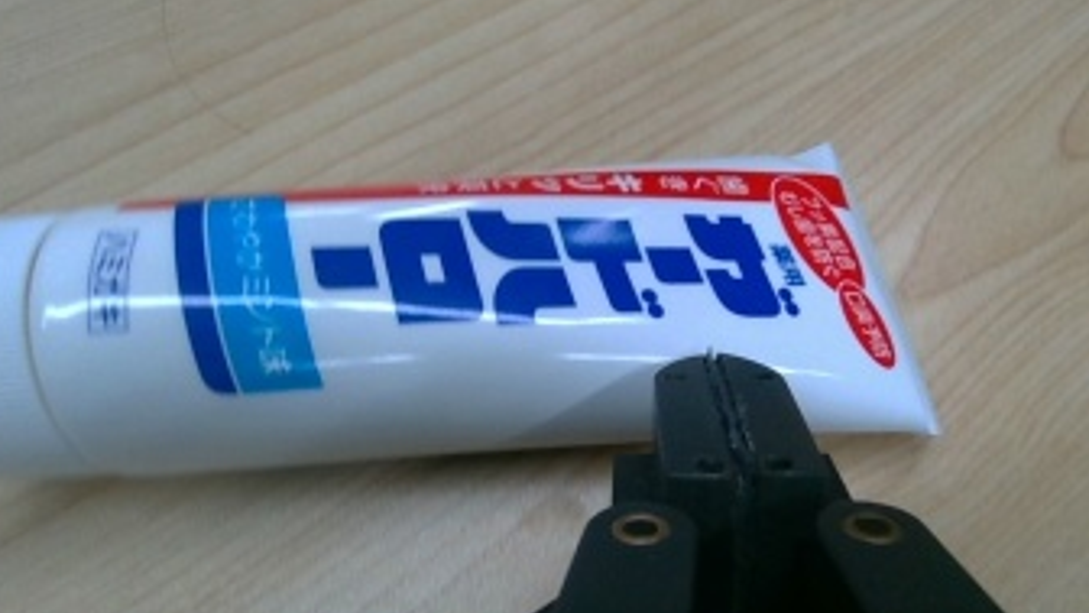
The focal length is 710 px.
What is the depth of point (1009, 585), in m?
0.119
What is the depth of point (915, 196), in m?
0.149
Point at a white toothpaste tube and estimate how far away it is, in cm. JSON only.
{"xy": [254, 332], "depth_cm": 9.6}
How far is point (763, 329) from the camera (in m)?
0.097
